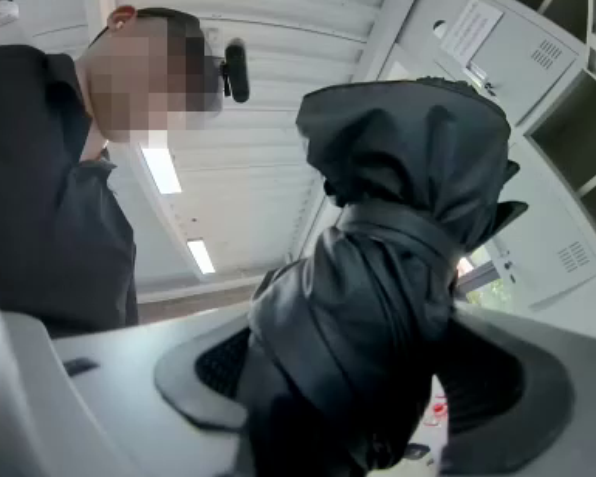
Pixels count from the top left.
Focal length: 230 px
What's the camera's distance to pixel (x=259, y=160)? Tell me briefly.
Pixel (x=259, y=160) has a depth from the camera of 101.2 inches.
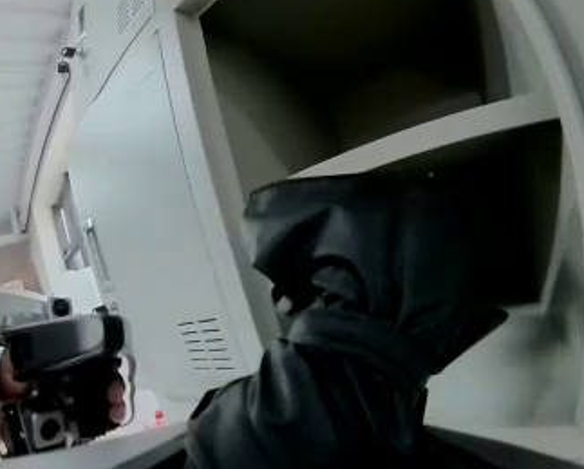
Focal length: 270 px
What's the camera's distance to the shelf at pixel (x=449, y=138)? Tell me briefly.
The shelf at pixel (x=449, y=138) has a depth from the camera of 7.2 inches.
